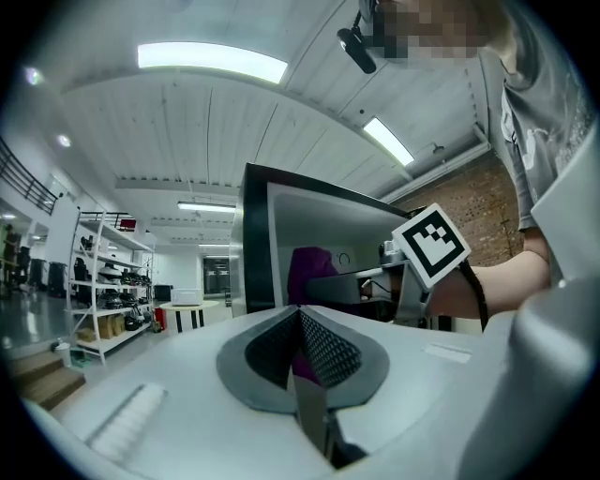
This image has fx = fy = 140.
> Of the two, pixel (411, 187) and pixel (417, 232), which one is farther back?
Pixel (411, 187).
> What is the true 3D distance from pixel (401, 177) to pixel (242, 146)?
3.27 m.
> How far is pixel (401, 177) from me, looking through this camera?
2.68 m.
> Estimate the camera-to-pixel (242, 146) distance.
1.71 m.
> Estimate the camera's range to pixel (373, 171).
2.51 m.
